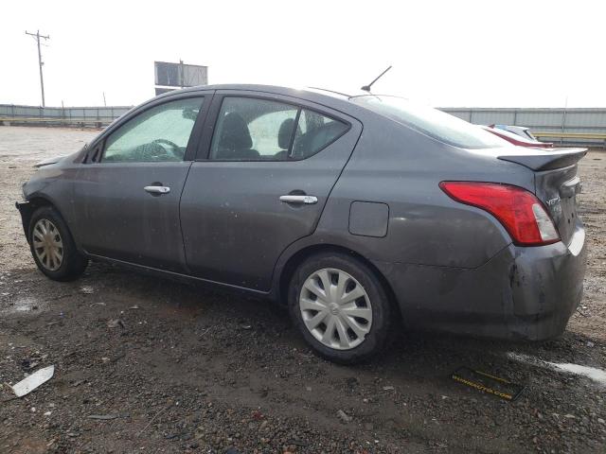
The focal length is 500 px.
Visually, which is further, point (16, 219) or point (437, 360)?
point (16, 219)

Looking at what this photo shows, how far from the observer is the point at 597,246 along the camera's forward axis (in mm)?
5562

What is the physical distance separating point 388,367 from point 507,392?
2.10 feet

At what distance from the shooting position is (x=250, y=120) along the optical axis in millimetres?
3170

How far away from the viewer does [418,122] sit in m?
2.85

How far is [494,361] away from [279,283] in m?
1.37

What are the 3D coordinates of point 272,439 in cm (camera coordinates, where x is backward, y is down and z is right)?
(-226, 96, -14)

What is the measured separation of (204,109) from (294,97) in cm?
71

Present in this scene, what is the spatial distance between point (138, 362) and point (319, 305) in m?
1.12

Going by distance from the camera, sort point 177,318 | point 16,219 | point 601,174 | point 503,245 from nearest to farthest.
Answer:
point 503,245 < point 177,318 < point 16,219 < point 601,174

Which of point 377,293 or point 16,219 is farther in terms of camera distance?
point 16,219

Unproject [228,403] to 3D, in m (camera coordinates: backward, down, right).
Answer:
(-2.54, 0.90, -0.38)

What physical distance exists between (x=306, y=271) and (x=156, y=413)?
1.07 m

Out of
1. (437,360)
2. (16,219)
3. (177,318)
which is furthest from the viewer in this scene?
(16,219)

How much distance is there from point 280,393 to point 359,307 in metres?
0.62

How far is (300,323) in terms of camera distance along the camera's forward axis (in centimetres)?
298

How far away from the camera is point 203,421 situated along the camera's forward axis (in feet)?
7.81

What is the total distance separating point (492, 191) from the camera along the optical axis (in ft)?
7.59

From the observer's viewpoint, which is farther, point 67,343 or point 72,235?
point 72,235

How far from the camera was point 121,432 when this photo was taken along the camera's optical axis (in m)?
2.29

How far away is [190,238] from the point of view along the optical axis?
326 cm

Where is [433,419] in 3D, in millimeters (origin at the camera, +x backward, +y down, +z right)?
(-2402, 929, 628)

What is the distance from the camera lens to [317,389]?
267 cm
